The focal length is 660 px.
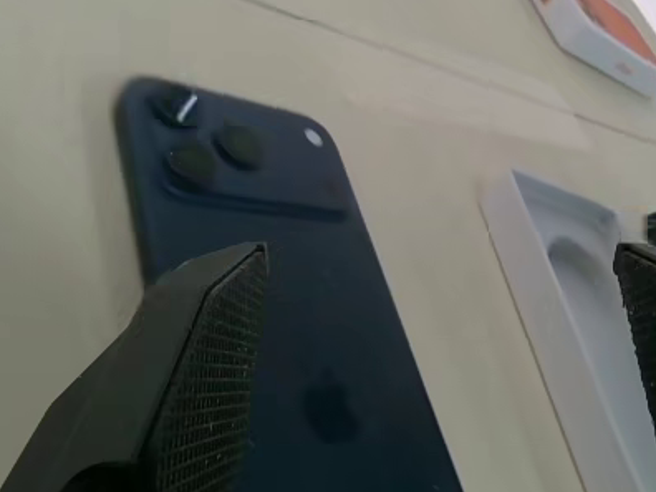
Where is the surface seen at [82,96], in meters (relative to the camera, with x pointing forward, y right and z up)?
(0.177, -0.065, 0.040)

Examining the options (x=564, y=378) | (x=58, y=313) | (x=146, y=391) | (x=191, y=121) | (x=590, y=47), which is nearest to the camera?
(x=146, y=391)

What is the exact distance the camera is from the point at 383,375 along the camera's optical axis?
18.2cm

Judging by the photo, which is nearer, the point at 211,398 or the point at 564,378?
the point at 211,398

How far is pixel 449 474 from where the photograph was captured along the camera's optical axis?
177mm

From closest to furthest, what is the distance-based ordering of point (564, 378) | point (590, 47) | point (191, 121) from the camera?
point (191, 121), point (564, 378), point (590, 47)

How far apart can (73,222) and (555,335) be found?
177 millimetres

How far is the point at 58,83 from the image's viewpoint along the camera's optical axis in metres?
0.175

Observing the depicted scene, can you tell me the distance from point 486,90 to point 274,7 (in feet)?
0.475

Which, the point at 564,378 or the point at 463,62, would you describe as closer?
the point at 564,378

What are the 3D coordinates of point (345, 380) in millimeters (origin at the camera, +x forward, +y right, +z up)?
(173, 5, -35)

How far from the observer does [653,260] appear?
0.297 feet

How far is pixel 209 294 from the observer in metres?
0.082

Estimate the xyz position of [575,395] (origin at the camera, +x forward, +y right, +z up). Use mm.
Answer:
(236, 91, -55)

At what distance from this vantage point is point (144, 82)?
0.184 metres

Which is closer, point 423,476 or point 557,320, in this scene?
point 423,476

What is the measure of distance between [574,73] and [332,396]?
40.2 centimetres

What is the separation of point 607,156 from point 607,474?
262mm

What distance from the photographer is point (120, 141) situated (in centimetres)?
17.5

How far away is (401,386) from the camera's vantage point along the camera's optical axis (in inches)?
7.27

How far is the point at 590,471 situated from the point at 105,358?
0.202 metres

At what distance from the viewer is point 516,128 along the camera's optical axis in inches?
13.94
